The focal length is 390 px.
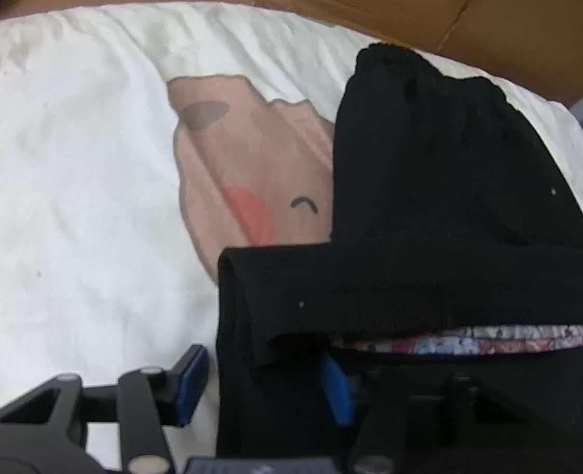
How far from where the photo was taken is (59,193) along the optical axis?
0.162 m

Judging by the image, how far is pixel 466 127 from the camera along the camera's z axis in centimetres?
24.3

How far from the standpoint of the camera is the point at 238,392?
0.143m

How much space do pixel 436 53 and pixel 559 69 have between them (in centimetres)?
17.5

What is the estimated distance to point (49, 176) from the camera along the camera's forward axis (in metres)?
0.163

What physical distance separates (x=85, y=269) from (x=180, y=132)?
0.091 metres

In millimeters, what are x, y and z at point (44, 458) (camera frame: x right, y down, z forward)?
(-42, 38, 47)

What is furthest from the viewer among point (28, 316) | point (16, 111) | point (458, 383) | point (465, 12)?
point (465, 12)

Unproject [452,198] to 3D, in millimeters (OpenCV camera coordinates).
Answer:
(99, -24, 218)

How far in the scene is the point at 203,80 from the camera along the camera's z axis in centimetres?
22.5

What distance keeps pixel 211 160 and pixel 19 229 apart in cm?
10.7

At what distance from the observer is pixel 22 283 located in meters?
0.138

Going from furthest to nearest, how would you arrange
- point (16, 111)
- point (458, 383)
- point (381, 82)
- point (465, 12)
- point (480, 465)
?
1. point (465, 12)
2. point (381, 82)
3. point (16, 111)
4. point (458, 383)
5. point (480, 465)

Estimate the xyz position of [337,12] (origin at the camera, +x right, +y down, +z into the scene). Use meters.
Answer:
(0.054, -0.245, 0.365)

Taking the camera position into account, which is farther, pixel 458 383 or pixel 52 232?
pixel 52 232

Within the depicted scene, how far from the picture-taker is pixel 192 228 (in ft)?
0.583

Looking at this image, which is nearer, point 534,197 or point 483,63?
point 534,197

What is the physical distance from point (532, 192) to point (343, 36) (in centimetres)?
21.0

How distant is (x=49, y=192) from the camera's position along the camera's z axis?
16.0 centimetres

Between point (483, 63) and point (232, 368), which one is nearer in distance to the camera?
point (232, 368)

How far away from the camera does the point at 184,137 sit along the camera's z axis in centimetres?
19.7

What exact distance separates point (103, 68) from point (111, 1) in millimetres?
153

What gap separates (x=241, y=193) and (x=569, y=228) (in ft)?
0.809
